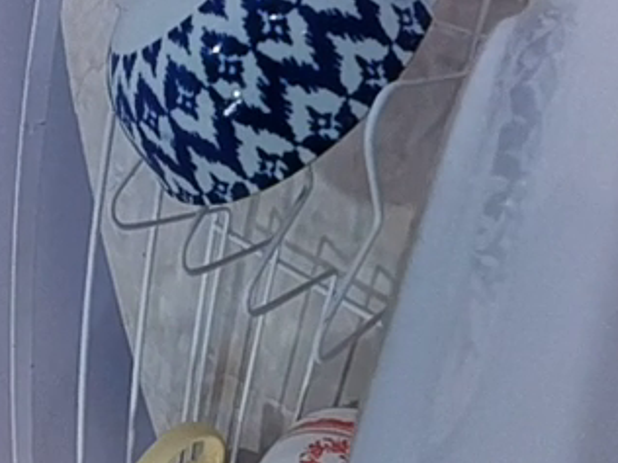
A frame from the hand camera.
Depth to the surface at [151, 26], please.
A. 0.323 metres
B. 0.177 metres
B. 0.177 metres
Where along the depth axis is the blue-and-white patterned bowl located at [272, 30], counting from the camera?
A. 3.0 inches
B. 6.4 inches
B. 6.4 inches
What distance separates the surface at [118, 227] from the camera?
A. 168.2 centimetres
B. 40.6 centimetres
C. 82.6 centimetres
B. 40.6 centimetres
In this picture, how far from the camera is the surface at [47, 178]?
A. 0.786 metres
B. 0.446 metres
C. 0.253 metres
B. 0.446 metres
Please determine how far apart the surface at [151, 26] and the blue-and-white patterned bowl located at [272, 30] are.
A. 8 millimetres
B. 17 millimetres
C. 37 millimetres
C. 37 millimetres
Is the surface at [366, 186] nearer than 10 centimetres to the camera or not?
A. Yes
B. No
B. No
